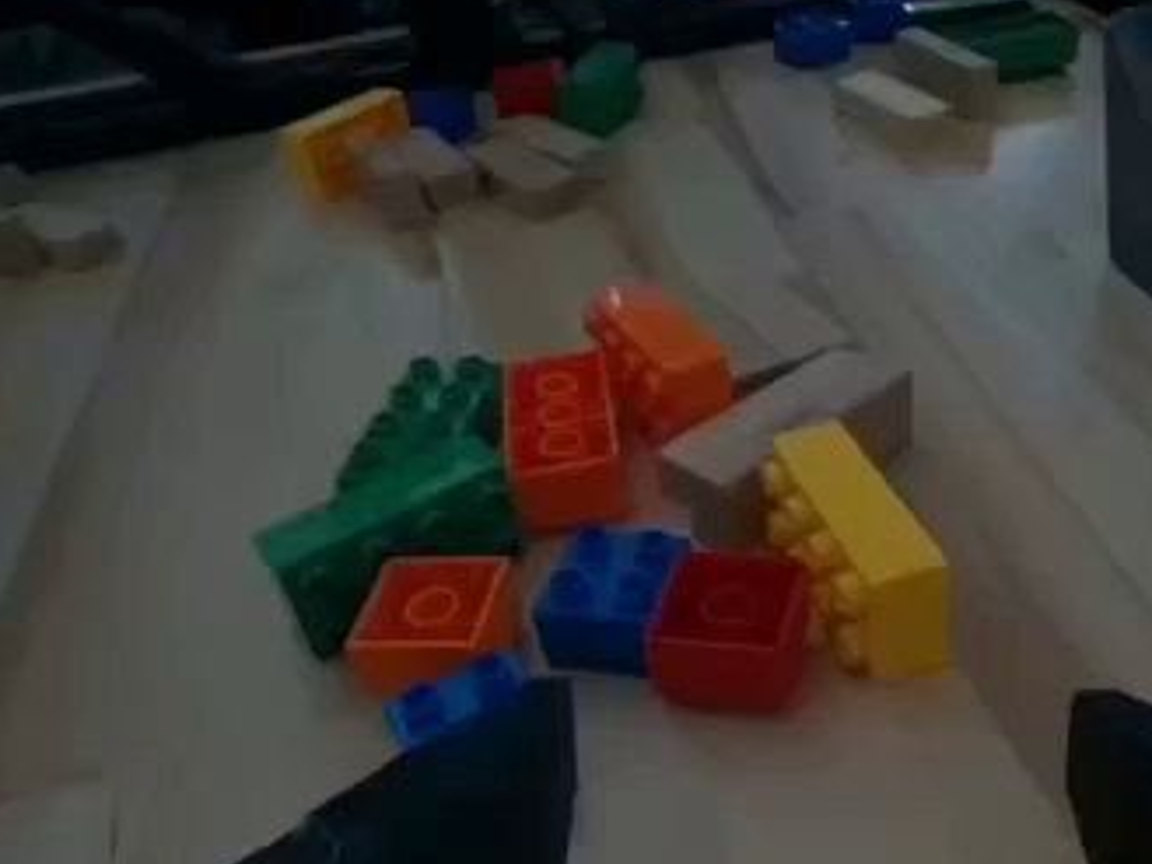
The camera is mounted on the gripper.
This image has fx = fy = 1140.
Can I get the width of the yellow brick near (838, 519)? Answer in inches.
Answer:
approximately 1.0 inches
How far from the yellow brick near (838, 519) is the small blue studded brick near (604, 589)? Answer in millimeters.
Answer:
approximately 59 millimeters
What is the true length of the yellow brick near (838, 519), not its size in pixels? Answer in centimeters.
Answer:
approximately 7.1 centimeters
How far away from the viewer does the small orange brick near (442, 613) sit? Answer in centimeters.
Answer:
approximately 27.3 centimeters
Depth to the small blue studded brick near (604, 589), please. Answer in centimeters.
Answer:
approximately 27.6 centimeters
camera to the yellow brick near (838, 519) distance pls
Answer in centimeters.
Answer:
approximately 27.0 centimeters
